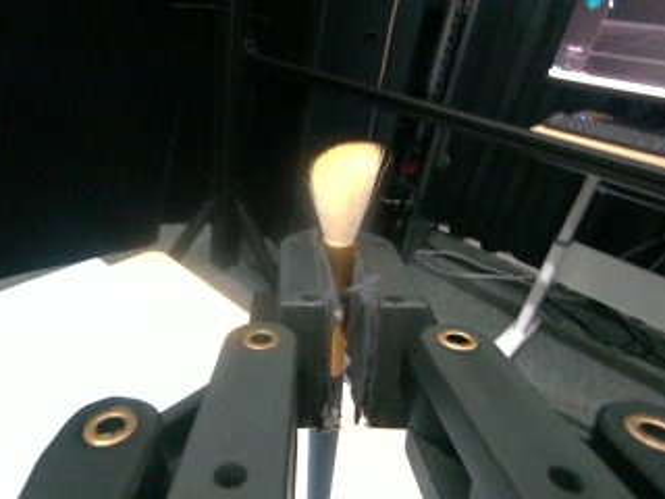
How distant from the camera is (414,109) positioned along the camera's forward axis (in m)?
1.025

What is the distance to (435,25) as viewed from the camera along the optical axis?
1861 mm

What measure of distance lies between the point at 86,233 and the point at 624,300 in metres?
1.631

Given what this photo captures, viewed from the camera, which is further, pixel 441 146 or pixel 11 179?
pixel 441 146

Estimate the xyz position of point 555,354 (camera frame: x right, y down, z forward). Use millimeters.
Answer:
(771, 366, 1651)

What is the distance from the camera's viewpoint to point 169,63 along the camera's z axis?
1260mm

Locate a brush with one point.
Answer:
(346, 196)

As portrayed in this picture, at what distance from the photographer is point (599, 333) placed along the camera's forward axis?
5.843 feet

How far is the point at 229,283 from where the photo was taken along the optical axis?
65.49 inches

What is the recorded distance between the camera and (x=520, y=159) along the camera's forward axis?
1.930 m

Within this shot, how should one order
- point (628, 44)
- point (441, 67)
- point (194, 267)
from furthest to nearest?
point (441, 67)
point (194, 267)
point (628, 44)

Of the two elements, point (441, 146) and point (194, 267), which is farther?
point (194, 267)

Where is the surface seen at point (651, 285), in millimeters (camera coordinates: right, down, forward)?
(903, 104, 1376)

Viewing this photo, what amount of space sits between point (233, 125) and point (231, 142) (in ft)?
0.185

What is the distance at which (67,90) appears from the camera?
105.5cm

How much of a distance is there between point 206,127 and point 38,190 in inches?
23.07

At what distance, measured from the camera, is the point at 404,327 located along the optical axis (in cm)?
8.0

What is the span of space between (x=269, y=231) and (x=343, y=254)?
1636 millimetres
